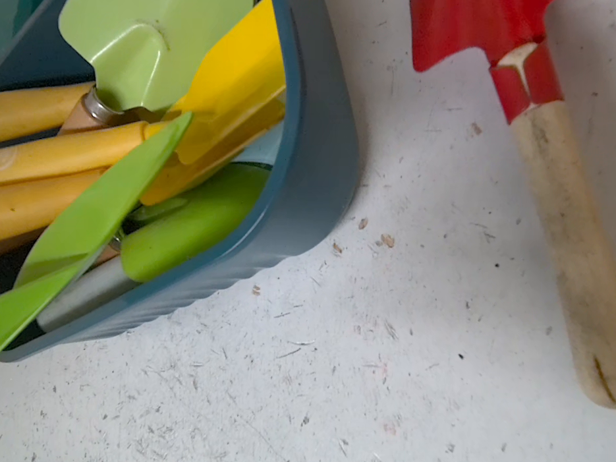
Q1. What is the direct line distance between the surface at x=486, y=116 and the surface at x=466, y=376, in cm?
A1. 9.6 centimetres

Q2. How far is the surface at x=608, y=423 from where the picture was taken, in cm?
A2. 13.6 centimetres

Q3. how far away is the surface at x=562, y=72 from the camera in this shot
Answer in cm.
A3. 16.2 centimetres

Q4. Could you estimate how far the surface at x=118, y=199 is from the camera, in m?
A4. 0.207 metres

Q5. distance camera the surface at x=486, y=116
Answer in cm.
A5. 17.6 centimetres

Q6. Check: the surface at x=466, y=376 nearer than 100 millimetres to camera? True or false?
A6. False

